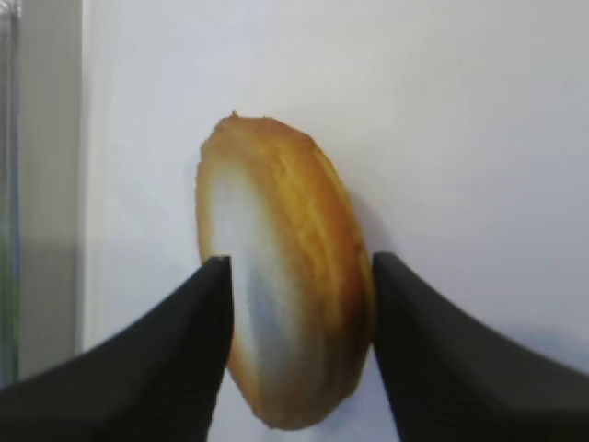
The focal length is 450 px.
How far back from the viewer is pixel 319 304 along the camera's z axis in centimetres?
12.1

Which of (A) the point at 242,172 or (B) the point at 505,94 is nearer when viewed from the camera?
(A) the point at 242,172

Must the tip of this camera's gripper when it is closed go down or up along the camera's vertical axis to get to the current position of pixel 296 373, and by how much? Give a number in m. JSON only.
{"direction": "down", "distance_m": 0.021}

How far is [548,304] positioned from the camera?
0.549ft

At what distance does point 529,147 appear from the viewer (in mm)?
160

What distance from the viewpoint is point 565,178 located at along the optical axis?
159 millimetres

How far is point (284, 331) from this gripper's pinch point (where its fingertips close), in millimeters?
12

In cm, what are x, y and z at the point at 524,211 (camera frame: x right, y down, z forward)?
(8.2, 0.4, 16.4)

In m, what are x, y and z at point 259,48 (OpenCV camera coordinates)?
(-0.014, -0.058, 0.172)

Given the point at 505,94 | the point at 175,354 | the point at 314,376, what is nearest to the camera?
the point at 175,354

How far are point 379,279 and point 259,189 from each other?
4.3 cm

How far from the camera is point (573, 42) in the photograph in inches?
5.99

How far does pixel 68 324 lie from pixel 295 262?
0.139m

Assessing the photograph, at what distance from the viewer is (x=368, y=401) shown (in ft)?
0.610

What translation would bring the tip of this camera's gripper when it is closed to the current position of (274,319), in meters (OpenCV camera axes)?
(-0.007, 0.006, 0.009)

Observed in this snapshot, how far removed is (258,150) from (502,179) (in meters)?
0.091

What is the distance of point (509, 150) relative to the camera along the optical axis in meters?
0.161

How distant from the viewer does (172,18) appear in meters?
0.176

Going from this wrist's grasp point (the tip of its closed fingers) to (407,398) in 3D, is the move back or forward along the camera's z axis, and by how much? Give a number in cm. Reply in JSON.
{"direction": "back", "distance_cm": 3.1}

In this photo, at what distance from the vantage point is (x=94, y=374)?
0.210 ft

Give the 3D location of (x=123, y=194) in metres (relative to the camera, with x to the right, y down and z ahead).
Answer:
(-0.073, -0.002, 0.192)

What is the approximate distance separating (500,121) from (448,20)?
39mm

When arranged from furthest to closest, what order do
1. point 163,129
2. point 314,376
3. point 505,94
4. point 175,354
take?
point 163,129
point 505,94
point 314,376
point 175,354

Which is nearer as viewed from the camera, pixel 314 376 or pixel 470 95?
pixel 314 376

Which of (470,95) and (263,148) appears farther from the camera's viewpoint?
(470,95)

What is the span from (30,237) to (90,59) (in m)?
0.076

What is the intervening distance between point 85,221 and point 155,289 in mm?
43
